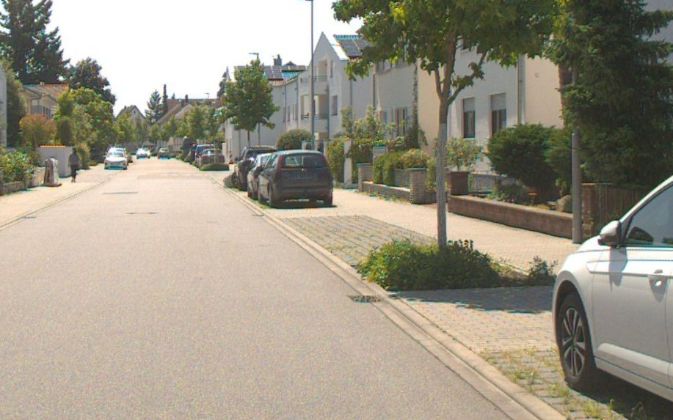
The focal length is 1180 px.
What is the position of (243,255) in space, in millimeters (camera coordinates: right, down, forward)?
(-1346, 622, 17088)

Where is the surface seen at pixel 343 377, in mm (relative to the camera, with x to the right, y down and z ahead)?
(44, 1082, 8163)

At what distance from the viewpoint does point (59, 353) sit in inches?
346

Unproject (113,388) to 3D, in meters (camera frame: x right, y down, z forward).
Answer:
(-1.42, 1.09, 7.50)

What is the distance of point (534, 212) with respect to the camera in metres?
21.6

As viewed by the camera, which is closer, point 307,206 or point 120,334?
point 120,334

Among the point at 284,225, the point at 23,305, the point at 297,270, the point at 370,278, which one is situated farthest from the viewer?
the point at 284,225

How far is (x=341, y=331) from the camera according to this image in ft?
32.8

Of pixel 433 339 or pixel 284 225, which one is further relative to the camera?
pixel 284 225

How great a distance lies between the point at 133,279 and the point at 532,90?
20.7 metres

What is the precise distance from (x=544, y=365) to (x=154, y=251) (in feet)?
33.1

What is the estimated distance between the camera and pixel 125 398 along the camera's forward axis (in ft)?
23.7

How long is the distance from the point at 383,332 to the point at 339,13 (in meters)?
5.24

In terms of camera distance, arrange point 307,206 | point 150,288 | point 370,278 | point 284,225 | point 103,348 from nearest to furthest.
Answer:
point 103,348, point 150,288, point 370,278, point 284,225, point 307,206

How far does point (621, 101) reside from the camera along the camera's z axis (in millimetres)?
17613

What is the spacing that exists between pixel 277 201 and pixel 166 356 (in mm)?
23873

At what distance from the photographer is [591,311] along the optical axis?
25.0 ft

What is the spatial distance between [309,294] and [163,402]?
17.5 feet

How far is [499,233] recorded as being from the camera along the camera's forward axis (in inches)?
780

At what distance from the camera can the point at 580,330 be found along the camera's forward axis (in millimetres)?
8029

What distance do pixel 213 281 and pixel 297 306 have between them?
2.18 meters

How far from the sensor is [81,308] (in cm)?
1114

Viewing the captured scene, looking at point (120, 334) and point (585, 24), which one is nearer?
point (120, 334)
